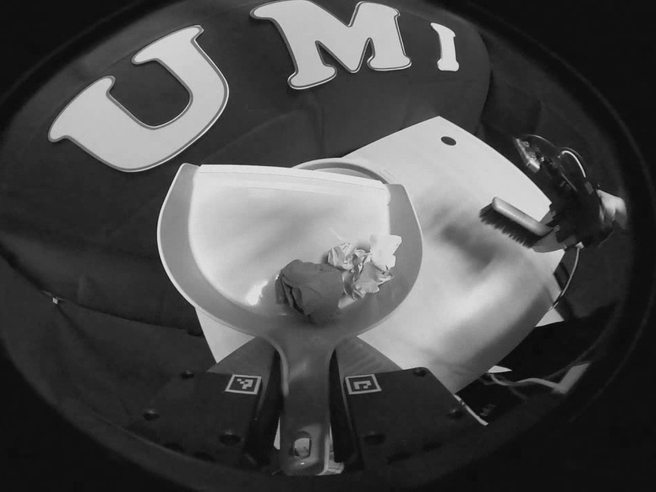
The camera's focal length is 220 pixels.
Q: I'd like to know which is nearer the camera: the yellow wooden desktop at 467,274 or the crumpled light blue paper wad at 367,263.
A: crumpled light blue paper wad
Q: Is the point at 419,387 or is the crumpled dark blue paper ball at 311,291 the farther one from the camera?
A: crumpled dark blue paper ball at 311,291
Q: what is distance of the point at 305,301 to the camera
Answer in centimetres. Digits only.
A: 12.8
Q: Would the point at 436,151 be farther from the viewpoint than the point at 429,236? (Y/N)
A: Y
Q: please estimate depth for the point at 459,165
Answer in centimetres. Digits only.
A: 41.3
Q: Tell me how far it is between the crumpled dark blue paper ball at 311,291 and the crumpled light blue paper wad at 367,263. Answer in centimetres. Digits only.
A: 5.2
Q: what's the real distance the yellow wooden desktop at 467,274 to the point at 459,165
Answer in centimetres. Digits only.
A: 28.8
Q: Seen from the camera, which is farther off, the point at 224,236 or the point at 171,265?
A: point at 224,236
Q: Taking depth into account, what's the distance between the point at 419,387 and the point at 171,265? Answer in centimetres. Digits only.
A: 14.5
